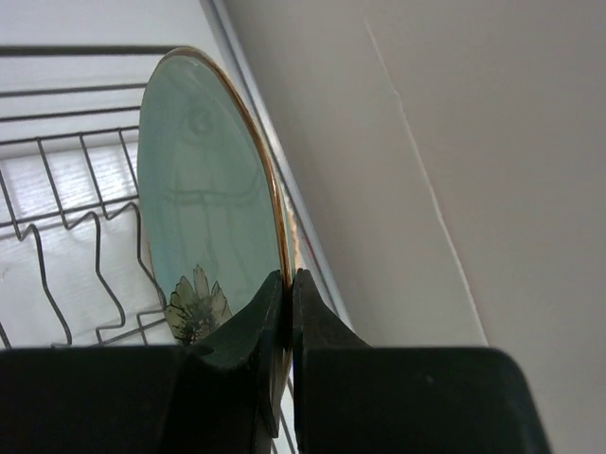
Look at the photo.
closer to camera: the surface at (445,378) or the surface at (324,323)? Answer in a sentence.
Of the surface at (445,378) and the surface at (324,323), the shallower in depth is the surface at (445,378).
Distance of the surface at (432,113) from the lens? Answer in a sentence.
The distance from the camera to the surface at (432,113) is 30.0 cm.
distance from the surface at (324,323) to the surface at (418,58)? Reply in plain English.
Straight-line distance, the surface at (324,323) to the surface at (418,58): 26.8 cm.
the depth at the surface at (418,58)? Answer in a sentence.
Relative to the camera, the surface at (418,58) sits at a depth of 29.0 cm.
